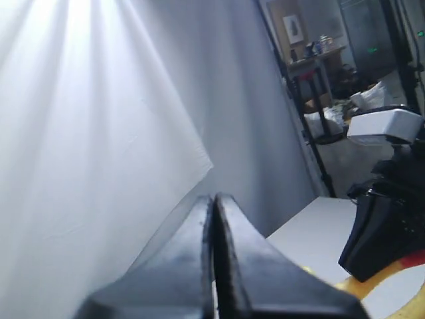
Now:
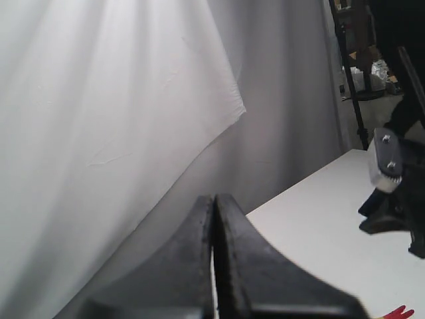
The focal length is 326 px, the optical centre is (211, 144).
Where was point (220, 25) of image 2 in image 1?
[179, 86]
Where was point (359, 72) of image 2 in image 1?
[317, 118]
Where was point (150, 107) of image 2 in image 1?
[113, 172]
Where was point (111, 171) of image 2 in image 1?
[71, 245]
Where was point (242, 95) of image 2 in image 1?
[207, 151]
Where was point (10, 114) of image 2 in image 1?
out of view
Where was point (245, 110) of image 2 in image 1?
[212, 166]
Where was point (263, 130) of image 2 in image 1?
[231, 184]
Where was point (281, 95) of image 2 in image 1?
[246, 147]
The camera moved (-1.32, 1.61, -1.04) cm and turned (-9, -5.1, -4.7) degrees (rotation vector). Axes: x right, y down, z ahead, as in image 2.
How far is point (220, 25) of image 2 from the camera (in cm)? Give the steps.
Match in image 1: (179, 86)
Lens distortion: small
Without the rotation = (179, 86) rotated by (9, 5.1, 4.7) degrees = (215, 30)
Shift in x = 215 - 220 = -5 px, too small to triangulate
Estimated depth ≈ 87.3 cm
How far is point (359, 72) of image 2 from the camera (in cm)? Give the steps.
Match in image 1: (317, 118)
Lens distortion: small
Without the rotation = (317, 118) rotated by (9, 5.1, 4.7) degrees = (357, 74)
Shift in x = 357 - 359 = -2 px, too small to triangulate
Estimated depth ≈ 275.8 cm
